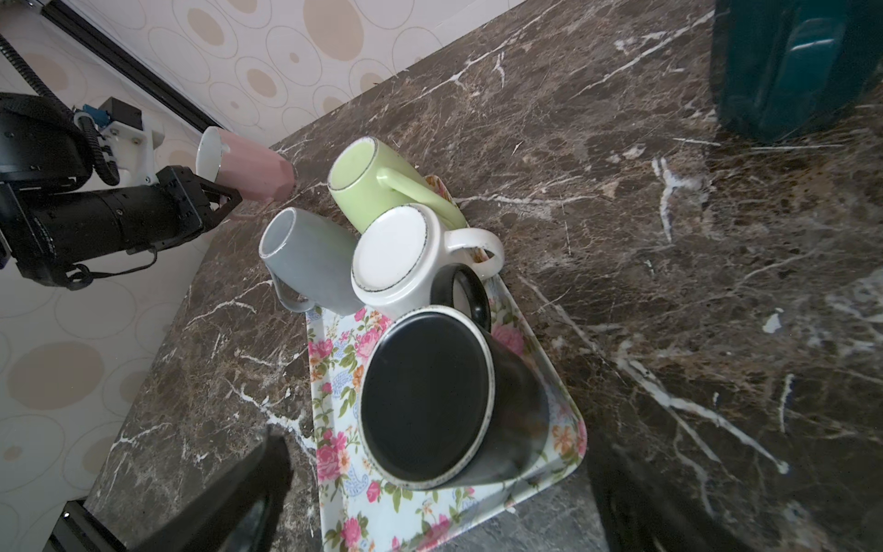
Does the black mug fall inside a 47 millimetres band around the gripper's pointing axis? (Note: this means at most that distance away.)
(A) No (B) Yes
B
From the camera's view, does the gripper sit left or right of the floral tray seen at 334,477?
(A) left (B) right
B
When the floral tray seen at 334,477 is the comparison point, does the black mug sit closer to the camera or farther from it?
(A) closer (B) farther
A
